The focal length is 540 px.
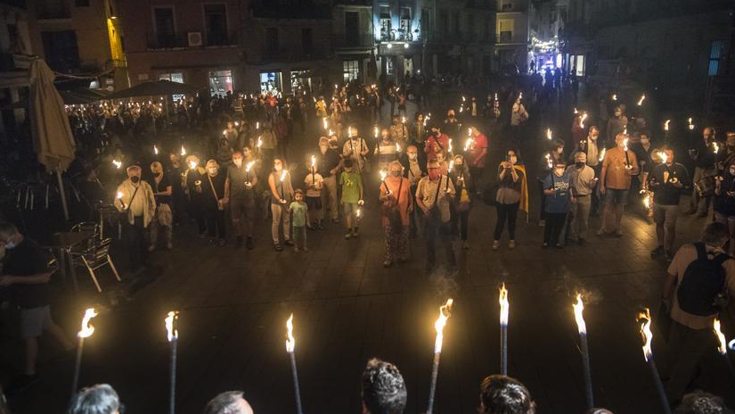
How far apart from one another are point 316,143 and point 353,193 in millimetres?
11643

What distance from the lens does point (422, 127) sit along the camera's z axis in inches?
590

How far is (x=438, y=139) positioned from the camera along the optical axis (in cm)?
1263

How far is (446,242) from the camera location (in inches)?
353

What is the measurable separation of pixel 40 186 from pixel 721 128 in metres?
19.2

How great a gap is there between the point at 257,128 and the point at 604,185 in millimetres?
10924

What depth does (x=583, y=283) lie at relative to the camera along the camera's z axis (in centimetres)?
828

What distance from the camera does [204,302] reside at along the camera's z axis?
8.21 m

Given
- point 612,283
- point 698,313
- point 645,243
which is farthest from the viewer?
point 645,243

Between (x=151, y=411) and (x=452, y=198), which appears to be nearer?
(x=151, y=411)

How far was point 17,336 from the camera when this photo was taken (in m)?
7.31

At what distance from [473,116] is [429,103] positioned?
30.1 ft

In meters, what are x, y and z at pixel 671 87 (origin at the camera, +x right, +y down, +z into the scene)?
(16.47, -6.45, 29.15)

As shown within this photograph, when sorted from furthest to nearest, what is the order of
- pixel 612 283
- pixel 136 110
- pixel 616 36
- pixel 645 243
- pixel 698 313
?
pixel 616 36
pixel 136 110
pixel 645 243
pixel 612 283
pixel 698 313

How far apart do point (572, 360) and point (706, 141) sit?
7464 mm

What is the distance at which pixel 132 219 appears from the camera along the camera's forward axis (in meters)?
9.28

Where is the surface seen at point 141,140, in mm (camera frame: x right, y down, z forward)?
(-7888, -2314, 18643)

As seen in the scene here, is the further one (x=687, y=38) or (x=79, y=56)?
(x=79, y=56)

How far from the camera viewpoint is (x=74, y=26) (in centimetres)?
3740

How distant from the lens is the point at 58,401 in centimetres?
582

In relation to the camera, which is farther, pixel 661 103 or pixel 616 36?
pixel 616 36

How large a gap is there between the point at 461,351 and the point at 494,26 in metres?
63.4

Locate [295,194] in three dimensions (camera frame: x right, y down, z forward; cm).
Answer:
(-137, -23, 1019)
